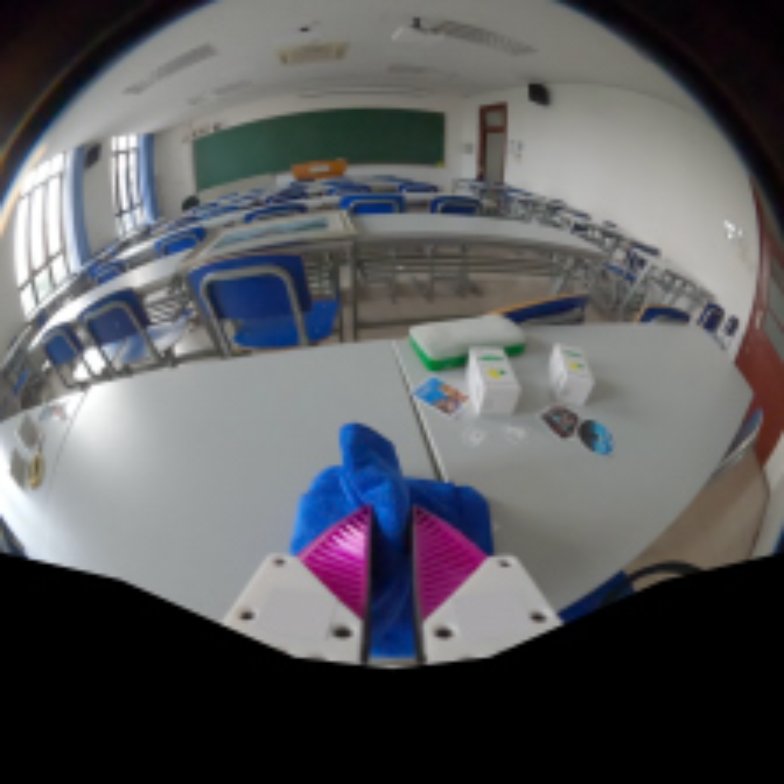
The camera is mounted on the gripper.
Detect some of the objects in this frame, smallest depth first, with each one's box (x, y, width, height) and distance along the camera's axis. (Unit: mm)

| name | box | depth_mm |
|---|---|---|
| white box | [469, 346, 53, 67] | 316 |
| white box | [550, 343, 45, 63] | 341 |
| blue chair | [494, 294, 94, 32] | 553 |
| blue chair | [186, 252, 154, 105] | 810 |
| blue chair | [154, 224, 52, 35] | 1425 |
| blue chair | [245, 203, 63, 21] | 1443 |
| blue chair | [340, 192, 66, 22] | 1584 |
| blue chair | [430, 196, 53, 21] | 1643 |

